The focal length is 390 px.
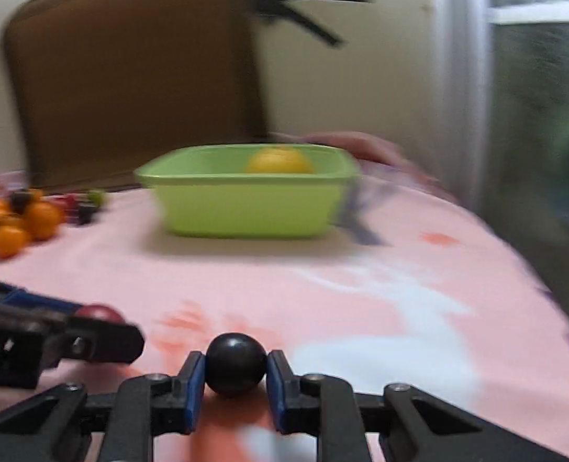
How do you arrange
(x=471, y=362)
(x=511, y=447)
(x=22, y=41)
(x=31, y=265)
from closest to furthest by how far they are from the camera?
(x=511, y=447) < (x=471, y=362) < (x=31, y=265) < (x=22, y=41)

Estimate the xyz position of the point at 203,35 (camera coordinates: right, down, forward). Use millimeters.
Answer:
(-101, -268, 477)

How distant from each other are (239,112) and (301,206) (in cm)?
28.2

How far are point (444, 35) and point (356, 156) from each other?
0.232 metres

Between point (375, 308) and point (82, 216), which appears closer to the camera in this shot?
point (375, 308)

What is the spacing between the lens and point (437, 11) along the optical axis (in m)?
0.483

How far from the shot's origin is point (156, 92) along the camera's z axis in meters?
0.500

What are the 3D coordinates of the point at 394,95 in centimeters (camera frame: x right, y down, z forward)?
(16.9, -20.5, 55.2)

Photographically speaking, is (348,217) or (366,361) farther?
(348,217)

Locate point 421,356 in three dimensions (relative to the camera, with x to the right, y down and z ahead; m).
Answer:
(0.071, 0.061, 0.182)

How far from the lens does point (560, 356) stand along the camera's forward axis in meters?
0.175

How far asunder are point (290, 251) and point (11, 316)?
21.8cm

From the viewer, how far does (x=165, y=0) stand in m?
0.452

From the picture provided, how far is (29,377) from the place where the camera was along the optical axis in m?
0.086

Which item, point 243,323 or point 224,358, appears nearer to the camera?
point 224,358

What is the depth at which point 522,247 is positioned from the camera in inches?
17.66

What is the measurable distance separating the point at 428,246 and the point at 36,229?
338mm

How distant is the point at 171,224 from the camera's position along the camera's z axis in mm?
315

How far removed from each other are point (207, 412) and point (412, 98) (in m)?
0.544

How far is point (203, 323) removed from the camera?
0.207m

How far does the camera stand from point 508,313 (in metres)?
0.213

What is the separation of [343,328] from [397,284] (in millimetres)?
61

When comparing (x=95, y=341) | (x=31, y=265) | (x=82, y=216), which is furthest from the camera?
(x=82, y=216)
